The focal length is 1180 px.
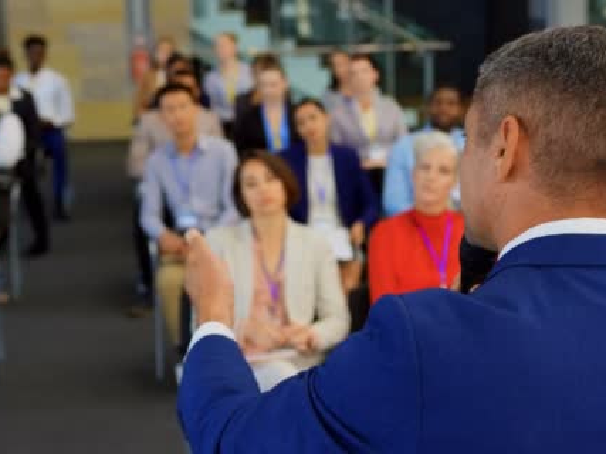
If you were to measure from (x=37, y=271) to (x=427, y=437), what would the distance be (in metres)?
6.89

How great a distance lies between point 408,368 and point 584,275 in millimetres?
202

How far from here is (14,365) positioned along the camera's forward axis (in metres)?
5.72

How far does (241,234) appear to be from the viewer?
442 cm

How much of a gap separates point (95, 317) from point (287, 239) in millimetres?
2465

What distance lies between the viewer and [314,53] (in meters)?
12.1

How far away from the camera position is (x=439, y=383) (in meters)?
1.02

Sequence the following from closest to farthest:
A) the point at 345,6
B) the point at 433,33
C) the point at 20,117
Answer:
the point at 20,117 < the point at 345,6 < the point at 433,33

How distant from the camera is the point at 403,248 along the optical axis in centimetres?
425

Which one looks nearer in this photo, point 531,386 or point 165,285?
point 531,386

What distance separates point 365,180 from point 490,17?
12.0 metres

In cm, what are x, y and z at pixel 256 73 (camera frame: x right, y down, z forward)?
(-33, -108, 830)

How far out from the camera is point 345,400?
106 cm

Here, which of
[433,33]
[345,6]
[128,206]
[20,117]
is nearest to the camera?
[20,117]

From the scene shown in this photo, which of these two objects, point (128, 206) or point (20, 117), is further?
point (128, 206)

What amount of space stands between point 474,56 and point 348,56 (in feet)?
29.8

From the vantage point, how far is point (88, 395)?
5.27m

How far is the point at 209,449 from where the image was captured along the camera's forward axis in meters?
1.16

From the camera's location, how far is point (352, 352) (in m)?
1.08

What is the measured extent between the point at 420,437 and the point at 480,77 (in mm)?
382

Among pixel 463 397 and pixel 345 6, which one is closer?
pixel 463 397

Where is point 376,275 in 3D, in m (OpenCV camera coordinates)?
(0.26, 0.17, 4.19)

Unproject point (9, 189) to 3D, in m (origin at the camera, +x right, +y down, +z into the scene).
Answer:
(-1.59, -0.20, 6.42)
